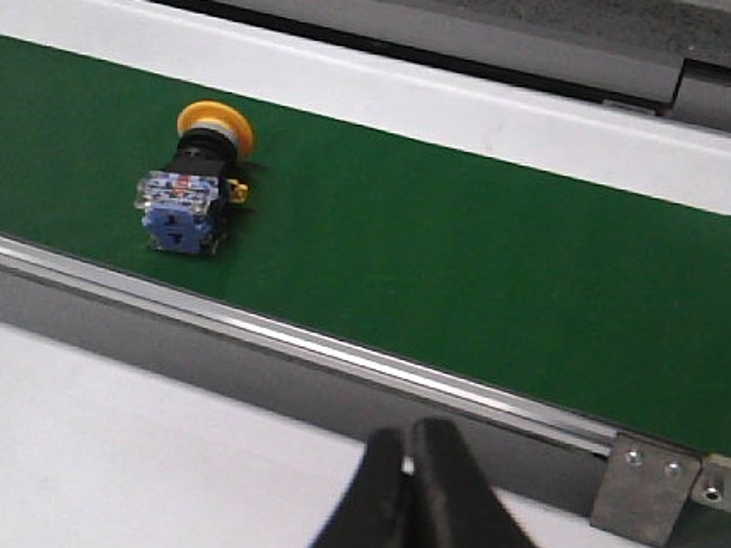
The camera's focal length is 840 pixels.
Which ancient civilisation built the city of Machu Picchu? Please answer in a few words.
The Inca civilisation
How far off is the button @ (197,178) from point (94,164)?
Roughly 80 millimetres.
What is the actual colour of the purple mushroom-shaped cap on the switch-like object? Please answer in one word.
Yellow
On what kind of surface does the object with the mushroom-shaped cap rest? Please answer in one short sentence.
It rests on a flat green surface resembling a conveyor belt, bordered by metal rails.
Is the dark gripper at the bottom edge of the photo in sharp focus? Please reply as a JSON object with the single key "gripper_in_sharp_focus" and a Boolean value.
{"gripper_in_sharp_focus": false}
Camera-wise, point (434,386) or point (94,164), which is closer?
Point (434,386).
